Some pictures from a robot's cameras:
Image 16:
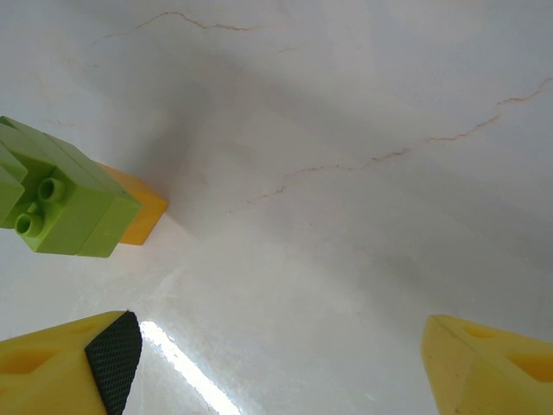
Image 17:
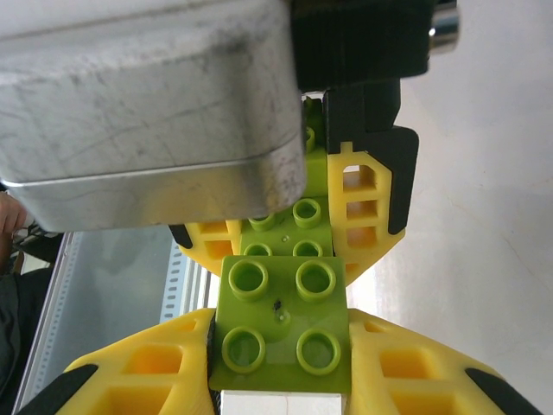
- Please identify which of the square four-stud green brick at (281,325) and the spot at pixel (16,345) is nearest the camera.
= square four-stud green brick at (281,325)
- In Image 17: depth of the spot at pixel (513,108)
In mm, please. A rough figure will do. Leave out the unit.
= 231
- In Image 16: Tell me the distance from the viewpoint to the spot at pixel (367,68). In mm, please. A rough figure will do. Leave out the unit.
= 184
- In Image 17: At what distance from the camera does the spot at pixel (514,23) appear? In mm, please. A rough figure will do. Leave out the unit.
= 249
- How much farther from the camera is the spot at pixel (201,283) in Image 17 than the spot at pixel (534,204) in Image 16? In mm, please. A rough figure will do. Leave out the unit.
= 246
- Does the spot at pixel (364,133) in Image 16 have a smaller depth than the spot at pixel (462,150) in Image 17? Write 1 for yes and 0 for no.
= 1
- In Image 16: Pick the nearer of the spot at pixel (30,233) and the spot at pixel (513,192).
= spot at pixel (30,233)
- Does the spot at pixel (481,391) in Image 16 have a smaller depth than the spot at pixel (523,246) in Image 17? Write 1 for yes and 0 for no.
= 1
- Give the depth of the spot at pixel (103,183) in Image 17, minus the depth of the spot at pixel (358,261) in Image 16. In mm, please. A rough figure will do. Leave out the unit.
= -127
